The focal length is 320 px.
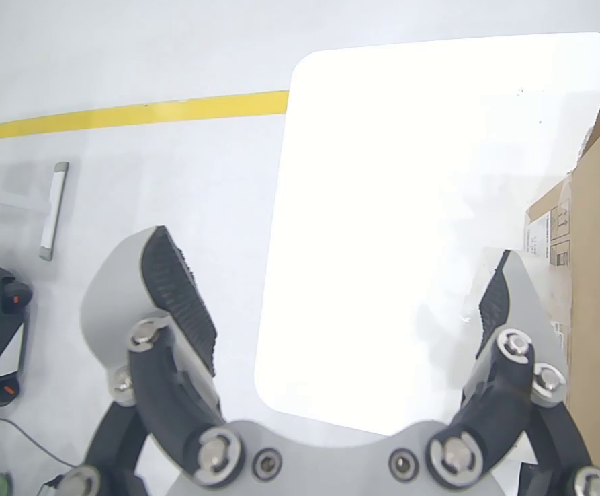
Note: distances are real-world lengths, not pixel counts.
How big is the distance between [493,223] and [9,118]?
2.586m

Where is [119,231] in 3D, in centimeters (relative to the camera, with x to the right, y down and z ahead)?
(-79.6, -7.2, 149.6)

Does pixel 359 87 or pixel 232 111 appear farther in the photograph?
pixel 232 111

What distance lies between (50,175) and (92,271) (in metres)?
0.618

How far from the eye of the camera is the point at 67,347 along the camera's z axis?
4.972 feet

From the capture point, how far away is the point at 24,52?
1.979 meters

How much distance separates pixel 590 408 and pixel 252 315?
109.5 centimetres

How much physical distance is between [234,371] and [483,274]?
3.331 feet

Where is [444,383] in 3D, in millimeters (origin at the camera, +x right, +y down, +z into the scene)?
(193, 183, 414)

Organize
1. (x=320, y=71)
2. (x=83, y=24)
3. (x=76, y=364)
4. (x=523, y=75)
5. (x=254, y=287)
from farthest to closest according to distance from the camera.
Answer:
(x=83, y=24)
(x=76, y=364)
(x=254, y=287)
(x=320, y=71)
(x=523, y=75)

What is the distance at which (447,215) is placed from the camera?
0.438 meters

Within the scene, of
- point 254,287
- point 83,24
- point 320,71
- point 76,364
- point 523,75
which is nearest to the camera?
point 523,75

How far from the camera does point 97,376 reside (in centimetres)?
143.1

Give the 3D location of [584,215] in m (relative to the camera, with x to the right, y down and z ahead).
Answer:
(0.204, -0.023, 0.202)

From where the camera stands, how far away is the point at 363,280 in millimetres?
472

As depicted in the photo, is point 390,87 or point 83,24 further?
point 83,24

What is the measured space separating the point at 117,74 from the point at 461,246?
1.875 meters

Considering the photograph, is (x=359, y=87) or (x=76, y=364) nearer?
(x=359, y=87)

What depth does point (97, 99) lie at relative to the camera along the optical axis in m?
1.668

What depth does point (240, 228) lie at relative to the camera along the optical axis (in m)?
1.272

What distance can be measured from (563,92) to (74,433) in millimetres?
1972

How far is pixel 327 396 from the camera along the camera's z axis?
1.536 ft

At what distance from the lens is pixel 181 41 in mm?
1521
